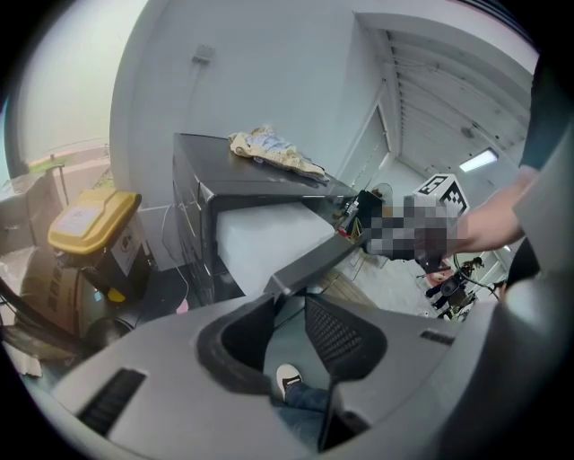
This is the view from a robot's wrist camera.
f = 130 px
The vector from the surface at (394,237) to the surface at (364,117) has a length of 2.20 meters.
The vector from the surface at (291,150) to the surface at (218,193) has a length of 0.27 meters.
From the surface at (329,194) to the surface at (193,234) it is 0.29 meters.
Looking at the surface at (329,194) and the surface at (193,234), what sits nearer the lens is the surface at (193,234).
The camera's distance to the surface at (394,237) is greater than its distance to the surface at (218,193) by 0.04 meters.
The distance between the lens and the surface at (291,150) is 0.33 meters.
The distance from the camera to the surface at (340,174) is 2.03 meters.
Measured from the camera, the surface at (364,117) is 1.41 meters away.
